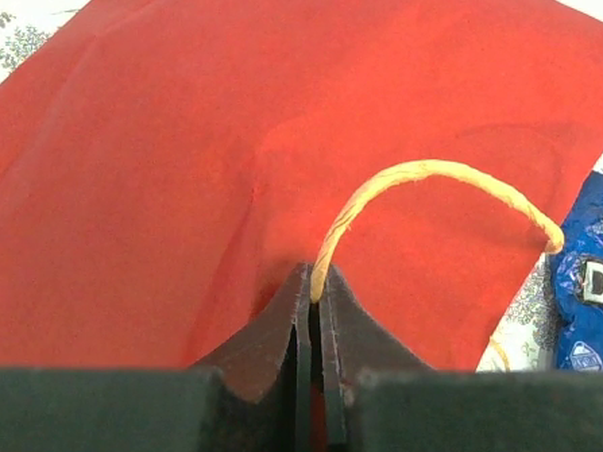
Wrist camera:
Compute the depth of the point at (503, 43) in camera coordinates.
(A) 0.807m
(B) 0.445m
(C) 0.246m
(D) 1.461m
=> (C)
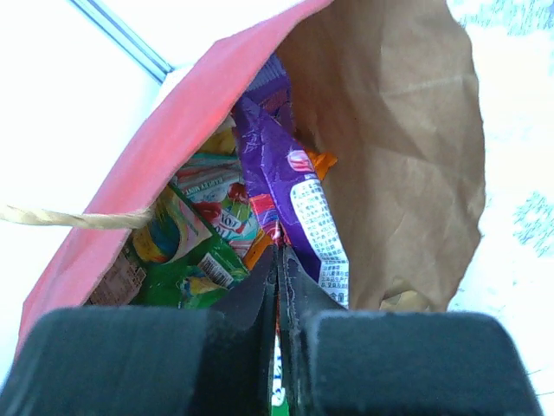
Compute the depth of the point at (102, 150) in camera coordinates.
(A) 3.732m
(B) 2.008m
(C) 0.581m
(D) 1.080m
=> (C)
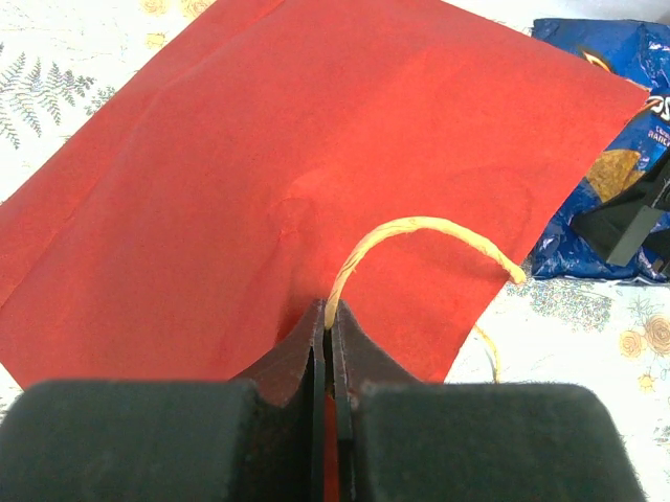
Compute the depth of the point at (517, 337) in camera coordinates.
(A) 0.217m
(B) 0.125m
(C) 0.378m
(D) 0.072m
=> (C)
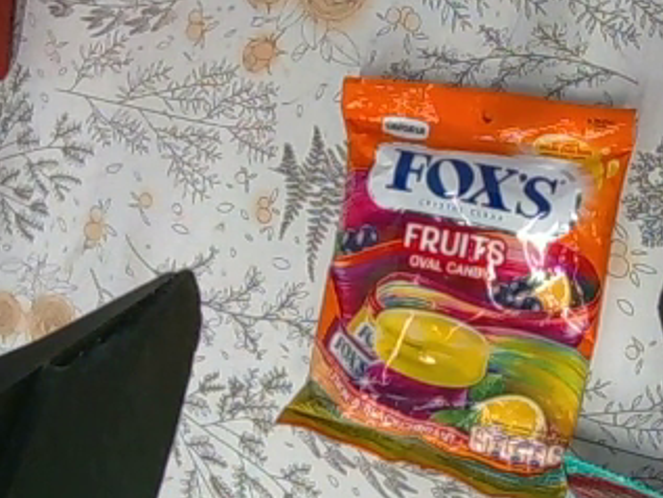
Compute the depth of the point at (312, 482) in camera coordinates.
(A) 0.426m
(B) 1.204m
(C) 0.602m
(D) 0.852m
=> (A)
